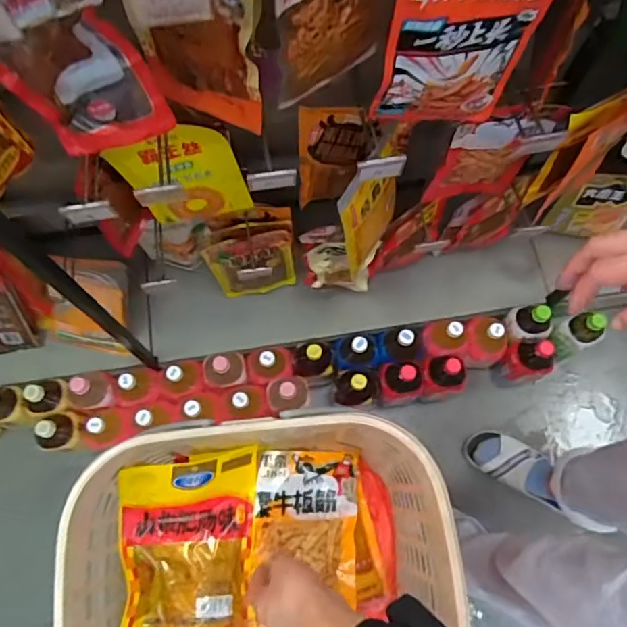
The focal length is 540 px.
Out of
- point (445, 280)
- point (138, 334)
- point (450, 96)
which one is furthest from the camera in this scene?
point (445, 280)

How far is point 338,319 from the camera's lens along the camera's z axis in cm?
125.0

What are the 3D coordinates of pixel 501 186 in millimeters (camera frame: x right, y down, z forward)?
(330, -223, 954)

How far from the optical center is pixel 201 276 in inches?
47.94

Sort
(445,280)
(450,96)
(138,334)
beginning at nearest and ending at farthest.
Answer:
(450,96), (138,334), (445,280)

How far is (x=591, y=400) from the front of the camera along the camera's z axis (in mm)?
1277

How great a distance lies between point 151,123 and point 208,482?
440 millimetres

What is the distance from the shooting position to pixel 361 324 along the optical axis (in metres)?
1.252

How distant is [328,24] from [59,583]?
62.6cm

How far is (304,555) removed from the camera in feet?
2.256

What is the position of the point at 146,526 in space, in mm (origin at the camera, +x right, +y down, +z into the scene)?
(-204, 260, 654)

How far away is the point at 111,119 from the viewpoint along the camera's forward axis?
64.6 centimetres

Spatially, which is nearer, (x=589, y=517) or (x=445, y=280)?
(x=589, y=517)

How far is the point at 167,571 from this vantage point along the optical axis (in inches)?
25.38

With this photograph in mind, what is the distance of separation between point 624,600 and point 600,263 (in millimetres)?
363

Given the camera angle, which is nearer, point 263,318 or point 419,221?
point 419,221

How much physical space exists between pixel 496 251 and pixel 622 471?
577 mm

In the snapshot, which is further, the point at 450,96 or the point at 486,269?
the point at 486,269

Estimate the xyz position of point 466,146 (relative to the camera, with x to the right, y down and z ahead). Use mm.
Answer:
(228, -250, 810)

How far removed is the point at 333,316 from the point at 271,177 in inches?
24.30

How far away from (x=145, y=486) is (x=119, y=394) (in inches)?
21.01

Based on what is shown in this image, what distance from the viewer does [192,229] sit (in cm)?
108.8

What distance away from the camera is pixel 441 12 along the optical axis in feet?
1.736
